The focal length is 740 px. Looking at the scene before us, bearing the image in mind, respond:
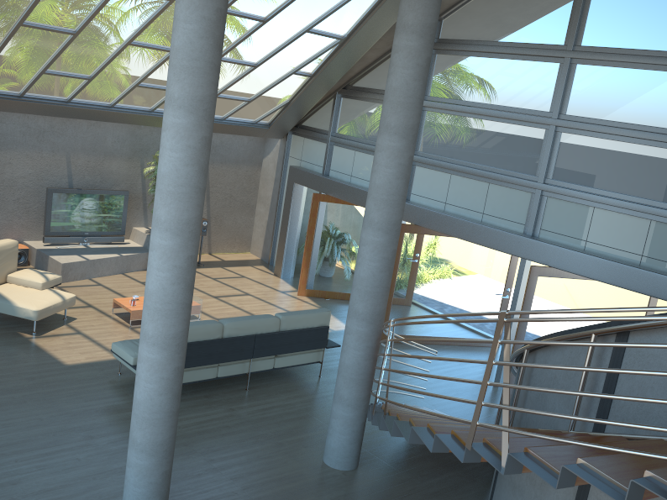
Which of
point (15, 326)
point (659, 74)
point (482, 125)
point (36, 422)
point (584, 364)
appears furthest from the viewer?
point (482, 125)

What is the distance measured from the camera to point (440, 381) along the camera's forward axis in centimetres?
1079

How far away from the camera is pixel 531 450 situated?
3790 mm

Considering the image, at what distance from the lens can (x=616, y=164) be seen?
9630mm

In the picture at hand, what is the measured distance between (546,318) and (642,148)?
21.9ft

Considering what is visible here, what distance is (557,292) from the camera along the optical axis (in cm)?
1018

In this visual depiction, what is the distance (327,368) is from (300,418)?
184 cm

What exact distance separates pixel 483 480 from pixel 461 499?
58 cm

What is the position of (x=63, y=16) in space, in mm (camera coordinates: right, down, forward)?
(-3493, -3019, 9613)

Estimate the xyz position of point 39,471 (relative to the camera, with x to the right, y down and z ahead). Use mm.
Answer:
(-2701, 2033, 6765)

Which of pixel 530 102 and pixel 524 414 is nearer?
pixel 524 414

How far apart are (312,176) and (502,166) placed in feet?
14.4

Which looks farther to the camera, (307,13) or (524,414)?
(307,13)

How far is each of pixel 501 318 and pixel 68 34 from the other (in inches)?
325

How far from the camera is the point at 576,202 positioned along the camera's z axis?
32.8 feet

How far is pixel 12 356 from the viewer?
919cm

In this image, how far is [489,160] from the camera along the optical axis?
11054mm

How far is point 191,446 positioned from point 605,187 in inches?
240

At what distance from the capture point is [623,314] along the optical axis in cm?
1069

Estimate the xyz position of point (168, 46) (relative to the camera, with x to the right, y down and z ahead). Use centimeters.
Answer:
(-243, -299, 1096)

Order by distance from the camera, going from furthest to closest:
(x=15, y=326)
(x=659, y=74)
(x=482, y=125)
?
(x=482, y=125)
(x=15, y=326)
(x=659, y=74)

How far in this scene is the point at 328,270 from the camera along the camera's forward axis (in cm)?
1413

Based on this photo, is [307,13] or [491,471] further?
[307,13]
